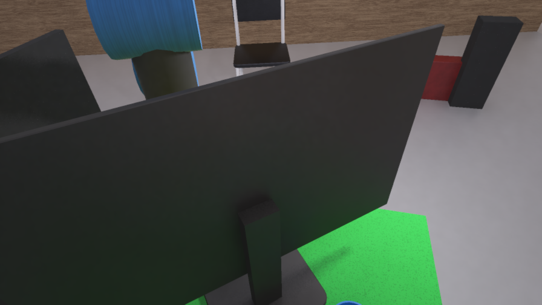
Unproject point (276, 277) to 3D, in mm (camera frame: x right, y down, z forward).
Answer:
(10, 225, 547)

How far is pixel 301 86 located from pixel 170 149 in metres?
0.164

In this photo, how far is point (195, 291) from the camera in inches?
19.60

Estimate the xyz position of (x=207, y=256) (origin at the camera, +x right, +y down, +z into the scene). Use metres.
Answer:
(-0.096, 0.157, 0.459)

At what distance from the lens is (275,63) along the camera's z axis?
2.307 m

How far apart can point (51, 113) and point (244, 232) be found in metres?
0.533

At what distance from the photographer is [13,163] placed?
0.255 metres

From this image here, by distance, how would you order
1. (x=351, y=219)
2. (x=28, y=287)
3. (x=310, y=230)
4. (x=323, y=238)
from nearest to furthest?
(x=28, y=287), (x=310, y=230), (x=351, y=219), (x=323, y=238)

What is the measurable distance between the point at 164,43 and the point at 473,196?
2.039 m

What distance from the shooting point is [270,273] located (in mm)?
527

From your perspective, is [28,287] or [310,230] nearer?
[28,287]

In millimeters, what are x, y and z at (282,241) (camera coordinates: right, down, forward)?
(21, 157, 537)

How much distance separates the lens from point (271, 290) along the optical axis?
566 millimetres

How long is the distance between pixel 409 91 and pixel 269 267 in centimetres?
36.0

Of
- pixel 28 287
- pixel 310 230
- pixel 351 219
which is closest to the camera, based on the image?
pixel 28 287

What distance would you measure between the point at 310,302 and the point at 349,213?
0.628ft

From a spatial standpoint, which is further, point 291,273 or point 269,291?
point 291,273

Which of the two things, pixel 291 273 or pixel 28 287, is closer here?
pixel 28 287

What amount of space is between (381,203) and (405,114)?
22.5 cm

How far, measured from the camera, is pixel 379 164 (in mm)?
543

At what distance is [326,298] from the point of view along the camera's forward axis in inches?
23.71

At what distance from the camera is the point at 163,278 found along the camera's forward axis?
0.439 meters

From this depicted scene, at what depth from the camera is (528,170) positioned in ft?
6.524
